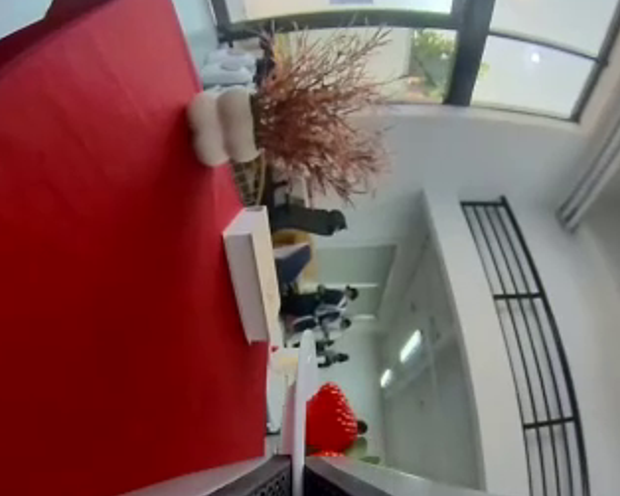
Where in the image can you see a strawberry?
(332, 417)

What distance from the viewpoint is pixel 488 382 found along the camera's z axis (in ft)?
8.452

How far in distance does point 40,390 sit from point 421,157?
4.161m

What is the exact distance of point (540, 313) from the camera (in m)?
3.109

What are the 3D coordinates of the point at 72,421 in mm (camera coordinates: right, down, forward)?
(-145, 99, 129)

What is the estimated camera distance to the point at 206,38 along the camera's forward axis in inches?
106.72

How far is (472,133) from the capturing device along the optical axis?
3.456 meters

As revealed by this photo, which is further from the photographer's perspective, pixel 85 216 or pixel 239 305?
pixel 239 305

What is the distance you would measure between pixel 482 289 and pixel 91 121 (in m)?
3.765

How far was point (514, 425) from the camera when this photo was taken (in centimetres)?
228.9

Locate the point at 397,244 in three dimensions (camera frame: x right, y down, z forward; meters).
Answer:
(1.499, -0.092, 5.101)

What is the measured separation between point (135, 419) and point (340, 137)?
0.346 meters

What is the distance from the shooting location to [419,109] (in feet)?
11.076

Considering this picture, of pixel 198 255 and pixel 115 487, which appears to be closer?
pixel 115 487

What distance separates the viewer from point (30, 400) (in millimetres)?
106

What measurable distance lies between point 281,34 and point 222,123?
3.195 meters

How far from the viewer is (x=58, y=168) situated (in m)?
0.153

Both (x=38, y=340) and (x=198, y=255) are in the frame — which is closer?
(x=38, y=340)
